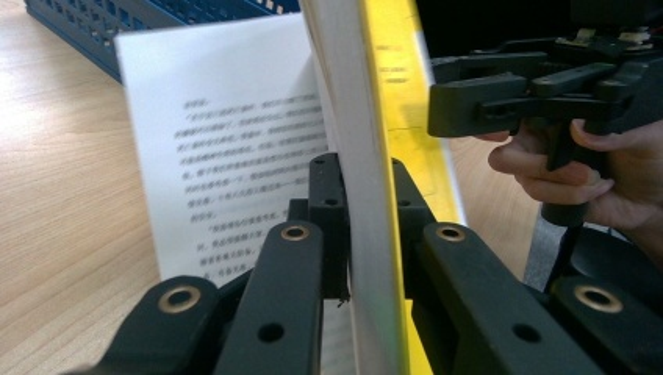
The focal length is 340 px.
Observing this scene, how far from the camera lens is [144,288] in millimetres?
187

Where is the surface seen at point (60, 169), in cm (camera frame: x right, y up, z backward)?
(-18.3, 1.2, -22.6)

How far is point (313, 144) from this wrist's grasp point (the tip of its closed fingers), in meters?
0.061

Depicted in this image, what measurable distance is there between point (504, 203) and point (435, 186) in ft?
0.671

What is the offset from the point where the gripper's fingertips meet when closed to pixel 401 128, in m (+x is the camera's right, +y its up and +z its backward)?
(0.032, 0.026, -0.070)

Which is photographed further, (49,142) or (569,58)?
(49,142)

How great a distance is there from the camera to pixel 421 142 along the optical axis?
17.7 centimetres

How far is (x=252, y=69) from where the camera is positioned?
16.1 cm

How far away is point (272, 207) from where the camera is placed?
6.22 inches

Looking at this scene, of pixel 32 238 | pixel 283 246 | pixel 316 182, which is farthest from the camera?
pixel 32 238

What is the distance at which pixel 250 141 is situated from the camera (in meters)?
0.159

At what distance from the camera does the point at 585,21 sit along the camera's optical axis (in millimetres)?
177

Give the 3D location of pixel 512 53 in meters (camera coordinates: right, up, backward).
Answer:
(0.111, 0.082, -0.207)

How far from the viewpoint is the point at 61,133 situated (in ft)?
0.816

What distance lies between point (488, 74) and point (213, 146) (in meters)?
0.170

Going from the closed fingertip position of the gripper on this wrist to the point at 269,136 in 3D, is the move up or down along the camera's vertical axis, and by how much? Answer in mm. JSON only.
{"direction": "up", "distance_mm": 19}

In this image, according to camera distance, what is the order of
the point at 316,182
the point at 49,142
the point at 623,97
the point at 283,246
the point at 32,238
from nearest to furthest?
the point at 283,246, the point at 316,182, the point at 623,97, the point at 32,238, the point at 49,142

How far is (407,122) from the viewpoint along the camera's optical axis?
0.179 metres

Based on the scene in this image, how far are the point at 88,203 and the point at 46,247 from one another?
0.115 feet

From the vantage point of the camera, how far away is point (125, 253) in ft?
0.649

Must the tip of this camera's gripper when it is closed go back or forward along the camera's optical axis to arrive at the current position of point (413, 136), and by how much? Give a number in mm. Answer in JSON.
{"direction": "forward", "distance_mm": 70}

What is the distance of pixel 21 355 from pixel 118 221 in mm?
81

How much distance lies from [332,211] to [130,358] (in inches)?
1.96

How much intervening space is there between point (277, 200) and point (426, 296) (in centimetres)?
9.7

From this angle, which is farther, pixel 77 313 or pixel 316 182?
pixel 77 313

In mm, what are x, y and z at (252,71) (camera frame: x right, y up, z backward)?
(-37, 55, -160)

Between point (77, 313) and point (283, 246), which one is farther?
point (77, 313)
